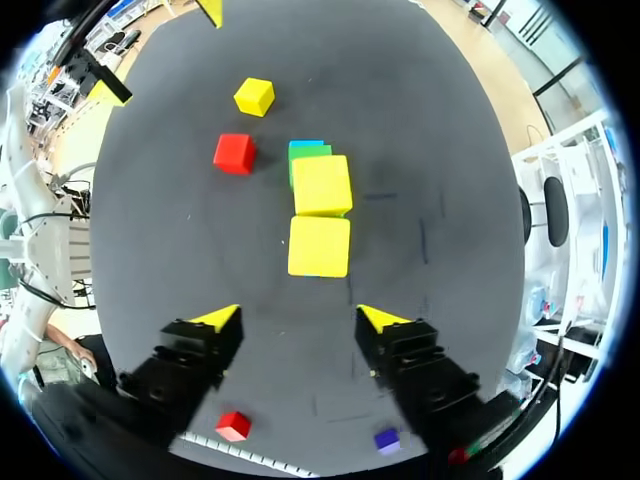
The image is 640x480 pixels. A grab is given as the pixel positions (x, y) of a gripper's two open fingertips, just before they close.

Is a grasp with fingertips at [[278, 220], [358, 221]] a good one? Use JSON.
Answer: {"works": true}

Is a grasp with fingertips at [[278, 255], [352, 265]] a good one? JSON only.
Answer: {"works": true}

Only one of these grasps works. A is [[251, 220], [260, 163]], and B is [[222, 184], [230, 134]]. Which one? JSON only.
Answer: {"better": "B", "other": "finger_hits_object"}

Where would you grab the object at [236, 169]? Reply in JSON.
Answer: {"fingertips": [[230, 125], [255, 192]]}

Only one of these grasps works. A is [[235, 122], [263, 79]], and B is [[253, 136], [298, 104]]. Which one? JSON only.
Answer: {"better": "A", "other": "misses"}

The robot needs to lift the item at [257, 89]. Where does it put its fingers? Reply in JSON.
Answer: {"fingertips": [[241, 121], [273, 83]]}

